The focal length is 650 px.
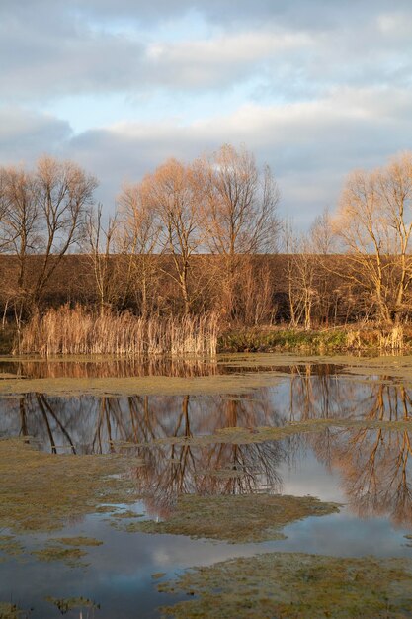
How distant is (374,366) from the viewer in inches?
693

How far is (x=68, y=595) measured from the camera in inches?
163

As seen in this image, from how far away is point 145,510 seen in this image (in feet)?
19.3

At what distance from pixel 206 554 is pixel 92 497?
5.80ft

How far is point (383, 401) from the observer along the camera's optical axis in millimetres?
11992

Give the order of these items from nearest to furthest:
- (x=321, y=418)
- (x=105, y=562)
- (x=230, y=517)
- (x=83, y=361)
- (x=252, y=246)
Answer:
(x=105, y=562) → (x=230, y=517) → (x=321, y=418) → (x=83, y=361) → (x=252, y=246)

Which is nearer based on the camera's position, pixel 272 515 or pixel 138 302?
pixel 272 515

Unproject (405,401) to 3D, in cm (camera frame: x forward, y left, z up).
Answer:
(1183, -361, -167)

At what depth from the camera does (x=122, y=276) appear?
31922mm

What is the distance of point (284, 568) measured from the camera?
14.8ft

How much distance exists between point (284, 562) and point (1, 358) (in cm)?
1896

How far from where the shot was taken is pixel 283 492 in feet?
21.3

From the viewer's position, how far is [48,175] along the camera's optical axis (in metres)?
33.4

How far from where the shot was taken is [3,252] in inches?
1309

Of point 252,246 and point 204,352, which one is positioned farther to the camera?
point 252,246

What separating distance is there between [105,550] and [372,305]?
2411cm

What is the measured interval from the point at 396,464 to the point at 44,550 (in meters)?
4.32

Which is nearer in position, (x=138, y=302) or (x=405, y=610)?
(x=405, y=610)

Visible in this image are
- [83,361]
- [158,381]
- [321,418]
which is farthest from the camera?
[83,361]

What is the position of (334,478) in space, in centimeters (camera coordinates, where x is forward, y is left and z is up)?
(710, -140, -183)

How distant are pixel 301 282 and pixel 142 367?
18579 millimetres

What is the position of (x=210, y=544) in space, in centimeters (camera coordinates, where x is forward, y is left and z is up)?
(503, -4, -180)

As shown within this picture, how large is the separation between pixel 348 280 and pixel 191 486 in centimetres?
2898
